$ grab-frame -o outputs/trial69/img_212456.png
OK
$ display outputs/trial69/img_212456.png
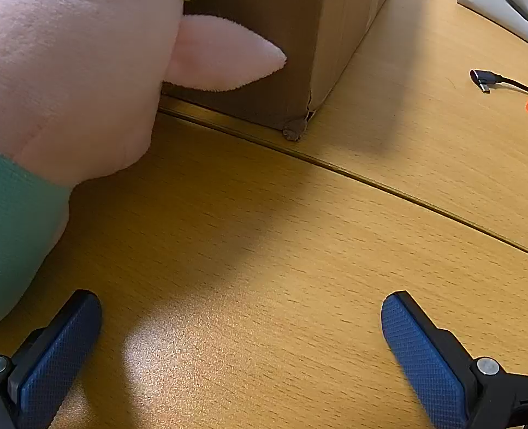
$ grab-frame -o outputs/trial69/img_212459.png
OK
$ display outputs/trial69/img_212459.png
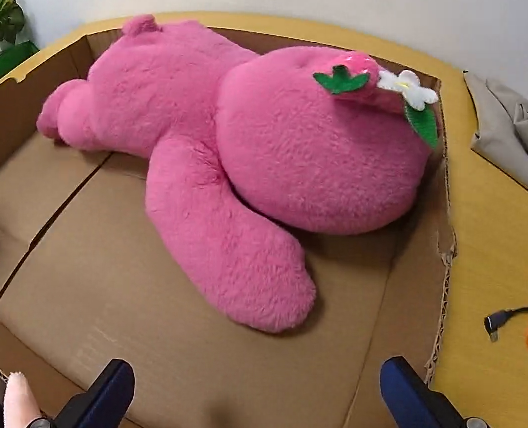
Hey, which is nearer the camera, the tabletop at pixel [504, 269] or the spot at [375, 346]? spot at [375, 346]
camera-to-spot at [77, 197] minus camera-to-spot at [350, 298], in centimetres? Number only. 5.0
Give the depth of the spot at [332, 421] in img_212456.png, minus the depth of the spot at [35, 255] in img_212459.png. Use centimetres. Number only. -10.3
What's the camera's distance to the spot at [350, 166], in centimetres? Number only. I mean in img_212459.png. 14.9
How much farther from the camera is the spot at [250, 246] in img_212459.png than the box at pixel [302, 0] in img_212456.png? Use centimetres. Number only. 6.1
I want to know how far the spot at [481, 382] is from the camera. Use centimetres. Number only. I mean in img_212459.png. 15.4
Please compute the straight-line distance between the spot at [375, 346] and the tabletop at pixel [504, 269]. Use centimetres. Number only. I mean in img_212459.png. 17.0
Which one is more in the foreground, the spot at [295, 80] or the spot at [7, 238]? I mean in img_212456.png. spot at [7, 238]
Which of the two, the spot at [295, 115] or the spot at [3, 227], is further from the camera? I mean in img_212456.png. spot at [295, 115]
